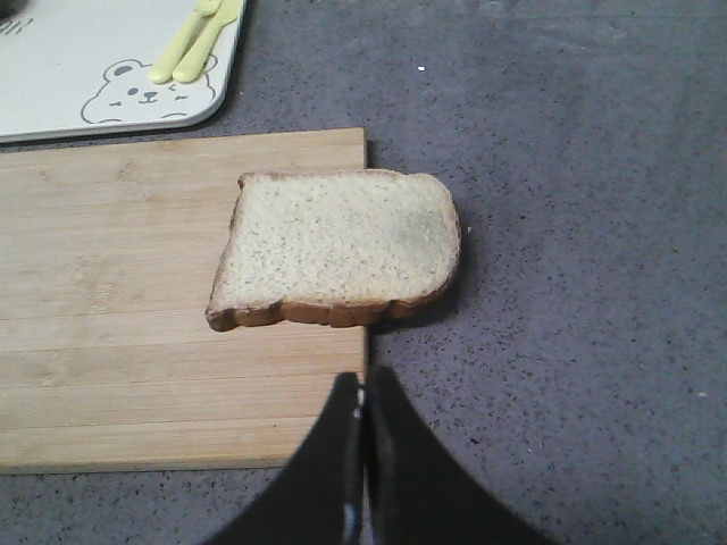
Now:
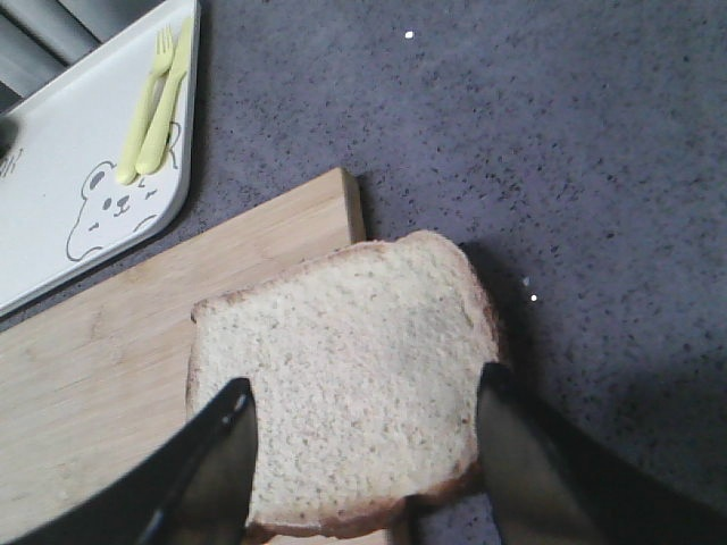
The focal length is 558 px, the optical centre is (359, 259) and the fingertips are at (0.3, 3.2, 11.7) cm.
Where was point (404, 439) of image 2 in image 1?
[394, 274]
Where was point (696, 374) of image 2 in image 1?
[551, 291]
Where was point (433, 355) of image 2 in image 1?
[420, 238]
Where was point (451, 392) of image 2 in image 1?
[428, 257]
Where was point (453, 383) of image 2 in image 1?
[430, 253]
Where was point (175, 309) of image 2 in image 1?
[208, 178]
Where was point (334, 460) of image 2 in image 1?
[345, 277]
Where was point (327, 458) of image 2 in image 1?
[341, 275]
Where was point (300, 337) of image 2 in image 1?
[329, 210]
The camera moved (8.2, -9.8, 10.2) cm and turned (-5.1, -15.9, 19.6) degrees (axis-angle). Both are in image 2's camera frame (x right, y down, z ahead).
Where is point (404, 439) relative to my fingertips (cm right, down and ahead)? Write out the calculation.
Match in image 1: (394, 274)
Lens distortion: small
Without the rotation = (394, 274) rotated by (5.1, 15.9, -19.6) degrees = (548, 183)
Disparity in y = 183 - 439 = -256 px
Pixels from centre = 183 - 259 = -76 px
Depth = (focal length * move down - pixels from centre * move ahead) / disparity = (558 * (-9.8) - (-76) * 10.2) / (-256) = (-5468.4 - (-775.2)) / (-256) = -4693.2 / (-256) = 18.3 cm
Right of the camera = (x - centre x) * depth / focal length = (404 - 359) * 18.3 / 558 = 1.5 cm
Down from the camera = (y - centre y) * depth / focal length = (439 - 259) * 18.3 / 558 = 5.9 cm
Offset = (right, down, depth) - fingertips = (1.5, 5.9, 18.3) - (0.3, 3.2, 11.7) = (1.2, 2.7, 6.6) cm
Is that point where the fingertips would close? no
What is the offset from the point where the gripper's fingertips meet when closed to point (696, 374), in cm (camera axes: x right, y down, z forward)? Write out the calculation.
Match in image 1: (551, 291)
Lens distortion: small
Without the rotation = (551, 291) rotated by (5.1, 15.9, -19.6) degrees = (737, 137)
Disparity in y = 137 - 374 = -237 px
Pixels from centre = 137 - 259 = -122 px
Depth = (focal length * move down - pixels from centre * move ahead) / disparity = (558 * (-9.8) - (-122) * 10.2) / (-237) = (-5468.4 - (-1244.4)) / (-237) = -4224 / (-237) = 17.8 cm
Right of the camera: about 10.6 cm
Down from the camera: about 3.6 cm
Offset = (right, down, depth) - fingertips = (10.6, 3.6, 17.8) - (0.3, 3.2, 11.7) = (10.3, 0.4, 6.1) cm
Is that point where the fingertips would close? no
